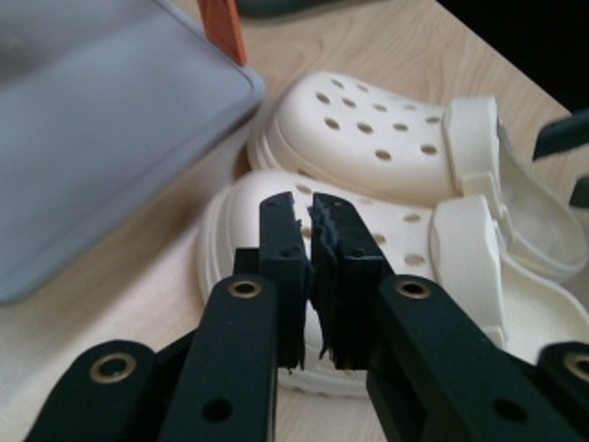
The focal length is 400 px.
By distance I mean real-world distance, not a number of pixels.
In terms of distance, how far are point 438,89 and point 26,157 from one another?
0.38 m

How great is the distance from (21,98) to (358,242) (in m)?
0.25

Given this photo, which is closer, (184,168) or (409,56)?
(184,168)

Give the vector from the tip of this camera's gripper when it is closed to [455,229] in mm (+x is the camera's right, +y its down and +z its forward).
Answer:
(76, 2, 86)

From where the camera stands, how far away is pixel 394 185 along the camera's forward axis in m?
0.24

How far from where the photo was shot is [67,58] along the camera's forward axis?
25.7 centimetres

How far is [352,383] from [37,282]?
0.18m

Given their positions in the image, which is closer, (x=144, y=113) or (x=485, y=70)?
(x=144, y=113)

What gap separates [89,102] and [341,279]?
23.9 cm

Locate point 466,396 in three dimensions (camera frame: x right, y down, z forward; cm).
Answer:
(2.1, 2.2, 5.0)

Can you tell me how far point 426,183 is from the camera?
23.6 cm

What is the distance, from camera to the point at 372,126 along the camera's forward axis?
0.25 m

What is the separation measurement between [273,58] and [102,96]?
0.15 m

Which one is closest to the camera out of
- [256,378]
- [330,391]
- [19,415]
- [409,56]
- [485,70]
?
[256,378]

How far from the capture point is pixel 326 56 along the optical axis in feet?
1.23

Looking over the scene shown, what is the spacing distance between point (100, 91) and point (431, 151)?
215mm

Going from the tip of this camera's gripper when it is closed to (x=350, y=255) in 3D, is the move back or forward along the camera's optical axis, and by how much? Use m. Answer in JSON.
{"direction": "back", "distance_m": 0.035}

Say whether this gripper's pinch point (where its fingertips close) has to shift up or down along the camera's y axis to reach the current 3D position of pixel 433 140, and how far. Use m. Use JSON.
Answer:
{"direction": "up", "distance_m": 0.050}

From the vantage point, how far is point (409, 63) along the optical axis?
0.42 metres

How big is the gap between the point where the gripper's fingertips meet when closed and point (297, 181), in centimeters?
11.2

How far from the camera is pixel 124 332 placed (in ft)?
0.67

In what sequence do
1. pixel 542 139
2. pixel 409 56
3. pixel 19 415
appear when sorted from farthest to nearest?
pixel 409 56 → pixel 542 139 → pixel 19 415

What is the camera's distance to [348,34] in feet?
1.33

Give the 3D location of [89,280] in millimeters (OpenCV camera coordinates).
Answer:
(-112, 33, 210)

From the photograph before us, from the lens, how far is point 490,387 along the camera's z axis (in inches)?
2.05

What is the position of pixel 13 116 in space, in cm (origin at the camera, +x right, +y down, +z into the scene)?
(-16.8, -6.2, 22.5)

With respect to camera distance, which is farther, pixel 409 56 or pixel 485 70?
pixel 485 70
